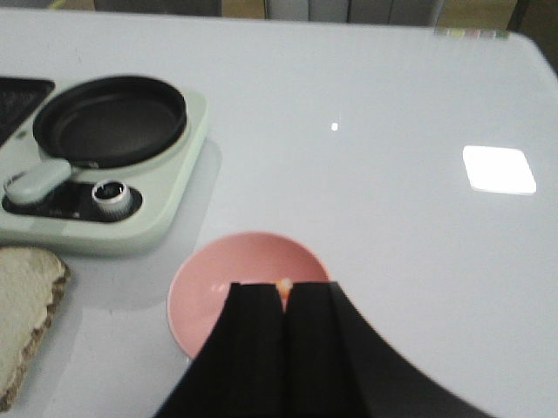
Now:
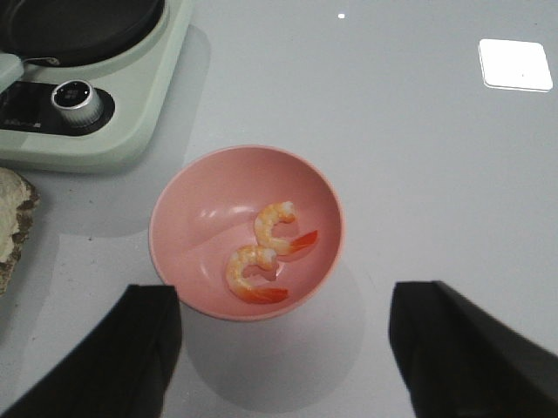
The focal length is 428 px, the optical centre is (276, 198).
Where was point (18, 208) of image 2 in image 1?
[54, 282]
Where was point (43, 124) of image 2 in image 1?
[81, 214]
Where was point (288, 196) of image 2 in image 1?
[286, 273]
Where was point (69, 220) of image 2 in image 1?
[93, 297]
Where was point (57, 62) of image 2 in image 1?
[96, 165]
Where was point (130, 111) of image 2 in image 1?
[154, 203]
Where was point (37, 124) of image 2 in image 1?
[77, 214]
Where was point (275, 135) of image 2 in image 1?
[273, 224]
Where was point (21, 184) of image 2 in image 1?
[57, 262]
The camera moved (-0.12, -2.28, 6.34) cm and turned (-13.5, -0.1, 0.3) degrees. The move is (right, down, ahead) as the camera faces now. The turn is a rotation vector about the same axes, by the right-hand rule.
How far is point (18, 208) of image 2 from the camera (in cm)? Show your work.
Same point in image 1: (54, 282)
Lens distortion: small
With the camera's turn undone = (54, 282) rotated by (13.5, 0.1, -0.3) degrees = (59, 181)
Shift in x = 59 − 18 = 41 px
Pixels from centre = 59 − 276 = -217 px
Depth = (focal length × move right − pixels from centre × move ahead) / shift = (428 × (-0.12) − (-217) × 6.34) / 41 = (-51.36 − (-1375.78)) / 41 = 1324.42 / 41 = 32.3 cm
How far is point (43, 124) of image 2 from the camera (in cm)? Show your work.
Same point in image 1: (81, 214)
Lens distortion: small
With the camera's turn undone = (81, 214) rotated by (13.5, 0.1, -0.3) degrees = (78, 113)
Shift in x = 78 − 43 = 35 px
Pixels from centre = 78 − 276 = -198 px
Depth = (focal length × move right − pixels from centre × move ahead) / shift = (428 × (-0.12) − (-198) × 6.34) / 35 = (-51.36 − (-1255.32)) / 35 = 1203.96 / 35 = 34.4 cm
